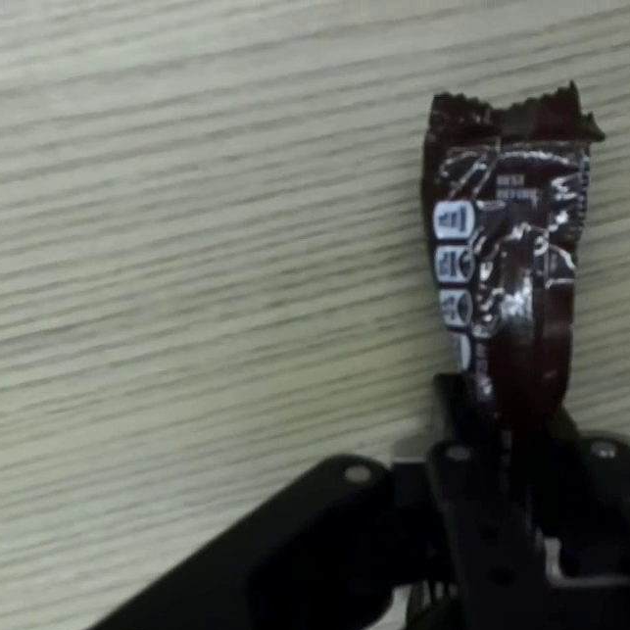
How much is the width of the snack bar?
The snack bar has a width of 29 millimetres.
Tell me the distance from the viewpoint to the snack bar.
The snack bar appears at a camera distance of 141 millimetres.
Give me a length estimate for the snack bar.
Based on the photo, the length of the snack bar is estimated at 62 millimetres.
